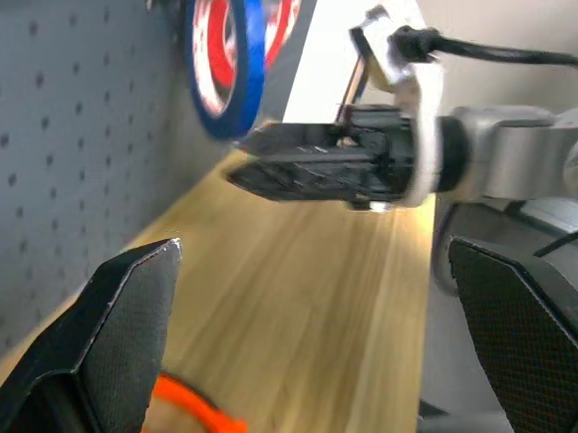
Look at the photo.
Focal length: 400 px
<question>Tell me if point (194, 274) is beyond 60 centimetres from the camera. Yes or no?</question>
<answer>No.</answer>
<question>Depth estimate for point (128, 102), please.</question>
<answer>The camera is separated from point (128, 102) by 28.8 centimetres.</answer>
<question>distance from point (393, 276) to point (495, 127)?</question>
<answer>Point (495, 127) lies at a distance from point (393, 276) of about 22.4 centimetres.</answer>
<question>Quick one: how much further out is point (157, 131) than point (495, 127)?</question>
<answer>Depth-wise, point (157, 131) exceeds point (495, 127) by 9.5 centimetres.</answer>
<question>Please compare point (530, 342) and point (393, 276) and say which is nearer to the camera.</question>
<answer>Looking at point (530, 342) and point (393, 276), the camera sits closer to point (530, 342).</answer>
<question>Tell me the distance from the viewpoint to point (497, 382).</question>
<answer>Point (497, 382) sits 8.1 centimetres from the camera.</answer>
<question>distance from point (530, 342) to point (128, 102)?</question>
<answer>The Euclidean distance from point (530, 342) to point (128, 102) measures 29.1 centimetres.</answer>
